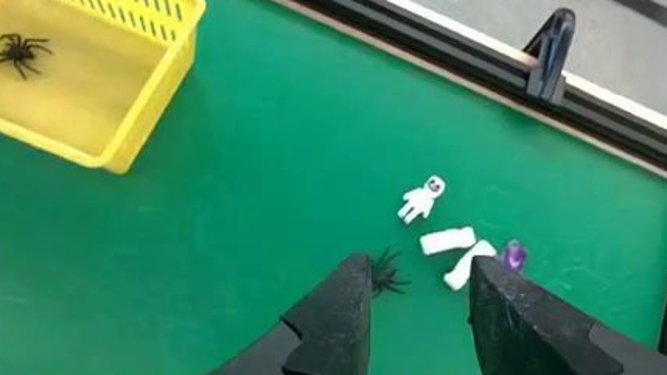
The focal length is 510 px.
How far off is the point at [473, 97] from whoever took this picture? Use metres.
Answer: 0.35 metres
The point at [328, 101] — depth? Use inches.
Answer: 13 inches
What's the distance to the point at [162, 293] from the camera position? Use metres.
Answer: 0.29 metres
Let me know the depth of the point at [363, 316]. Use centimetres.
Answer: 8 centimetres
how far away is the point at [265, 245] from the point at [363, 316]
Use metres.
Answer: 0.23 metres
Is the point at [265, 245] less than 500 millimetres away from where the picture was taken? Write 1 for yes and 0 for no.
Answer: 1
